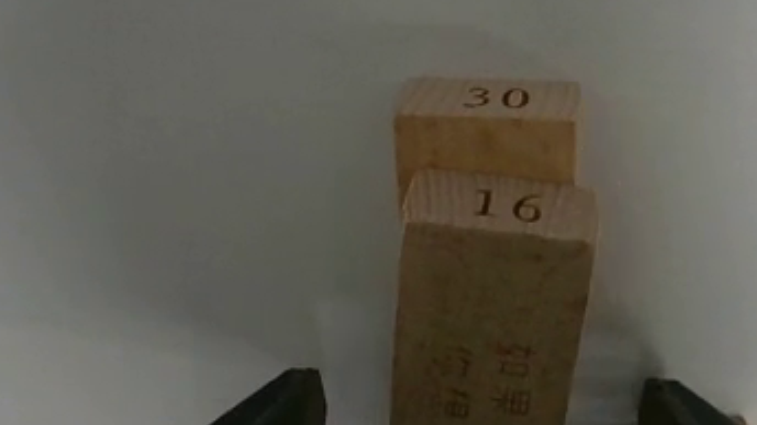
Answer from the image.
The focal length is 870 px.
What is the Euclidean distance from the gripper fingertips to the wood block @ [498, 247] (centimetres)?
4.8 centimetres
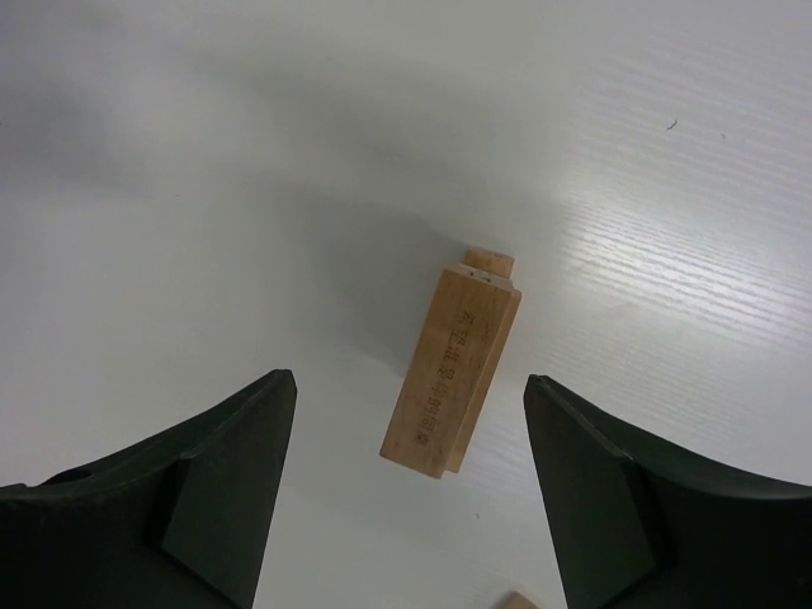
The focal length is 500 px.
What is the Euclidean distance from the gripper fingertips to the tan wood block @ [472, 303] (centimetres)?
3.7 centimetres
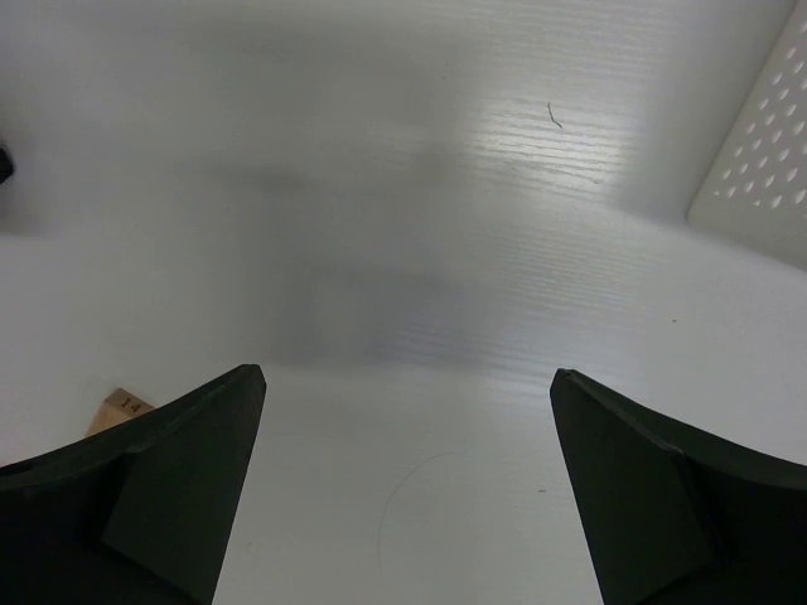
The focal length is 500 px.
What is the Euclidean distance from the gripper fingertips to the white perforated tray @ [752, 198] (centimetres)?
14.0 centimetres
